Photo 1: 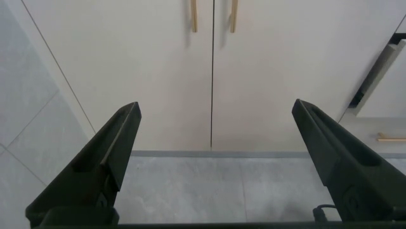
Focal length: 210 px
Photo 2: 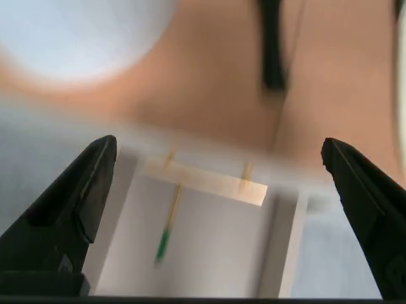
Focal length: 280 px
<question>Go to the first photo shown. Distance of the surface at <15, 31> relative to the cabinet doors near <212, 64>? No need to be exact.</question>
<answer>That's roughly 0.44 m.</answer>
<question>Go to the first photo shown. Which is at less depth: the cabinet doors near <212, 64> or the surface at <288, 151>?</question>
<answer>The closer one is the cabinet doors near <212, 64>.</answer>
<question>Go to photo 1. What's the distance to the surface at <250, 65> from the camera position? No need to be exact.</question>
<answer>0.50 m.</answer>
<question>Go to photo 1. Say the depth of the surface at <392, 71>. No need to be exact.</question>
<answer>Approximately 0.47 m.</answer>
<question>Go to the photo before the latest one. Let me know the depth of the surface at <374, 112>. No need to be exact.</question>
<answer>Looks like 0.57 m.</answer>
